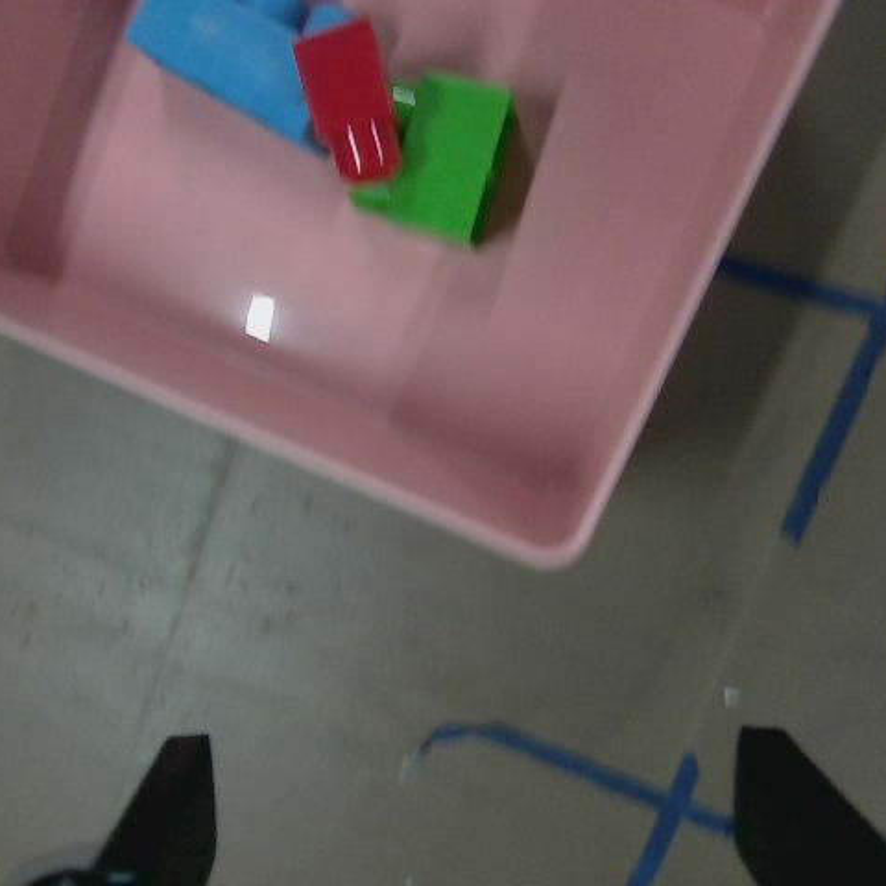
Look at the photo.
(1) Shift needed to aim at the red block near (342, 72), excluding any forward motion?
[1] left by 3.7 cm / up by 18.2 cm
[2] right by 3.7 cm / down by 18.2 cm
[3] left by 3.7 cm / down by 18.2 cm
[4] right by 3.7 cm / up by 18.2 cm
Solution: 1
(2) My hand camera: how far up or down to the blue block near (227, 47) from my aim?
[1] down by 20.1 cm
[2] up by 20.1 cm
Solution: 2
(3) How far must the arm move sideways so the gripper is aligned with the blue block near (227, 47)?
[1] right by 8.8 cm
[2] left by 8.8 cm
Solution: 2
